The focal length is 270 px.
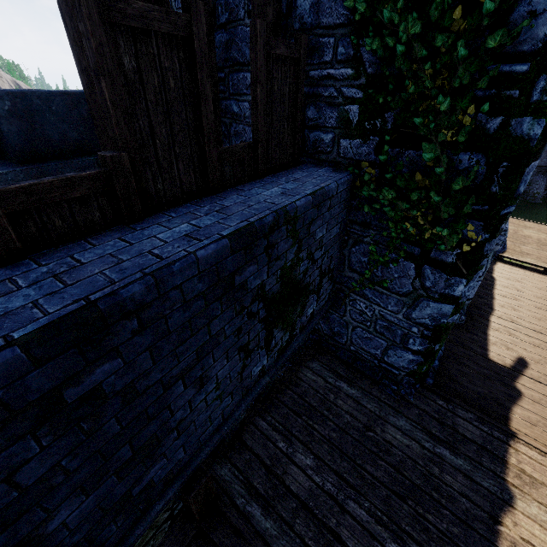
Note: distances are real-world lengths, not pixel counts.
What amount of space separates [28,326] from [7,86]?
115m

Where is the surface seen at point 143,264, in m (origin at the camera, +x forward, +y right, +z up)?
(1.97, -0.94, 0.06)

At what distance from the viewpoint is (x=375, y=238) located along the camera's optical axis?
4672 mm

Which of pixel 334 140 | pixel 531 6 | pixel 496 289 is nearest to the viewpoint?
pixel 531 6

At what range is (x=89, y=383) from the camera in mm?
1732

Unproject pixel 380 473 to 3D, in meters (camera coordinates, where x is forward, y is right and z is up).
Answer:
(4.34, 1.70, -3.17)

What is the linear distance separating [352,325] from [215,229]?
427 centimetres

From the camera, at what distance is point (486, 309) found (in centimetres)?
789

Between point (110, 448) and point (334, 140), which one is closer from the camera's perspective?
point (110, 448)

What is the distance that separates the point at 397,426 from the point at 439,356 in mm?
2332

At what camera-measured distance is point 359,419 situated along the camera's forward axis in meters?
5.05

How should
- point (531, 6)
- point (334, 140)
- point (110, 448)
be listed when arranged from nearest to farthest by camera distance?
point (110, 448)
point (531, 6)
point (334, 140)

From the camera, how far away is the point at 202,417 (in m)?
3.03

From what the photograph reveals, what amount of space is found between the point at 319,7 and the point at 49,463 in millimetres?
5692

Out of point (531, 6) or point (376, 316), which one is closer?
point (531, 6)

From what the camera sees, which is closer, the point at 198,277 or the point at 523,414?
the point at 198,277

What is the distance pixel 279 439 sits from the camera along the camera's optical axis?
4.73m

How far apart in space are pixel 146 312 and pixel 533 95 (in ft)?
14.3

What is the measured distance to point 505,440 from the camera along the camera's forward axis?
4789 mm

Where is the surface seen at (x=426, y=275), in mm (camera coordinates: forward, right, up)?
(4371, 2452, -34)

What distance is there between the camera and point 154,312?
6.47 ft

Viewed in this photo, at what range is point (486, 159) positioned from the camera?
10.9 feet

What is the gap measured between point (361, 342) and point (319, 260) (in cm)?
253
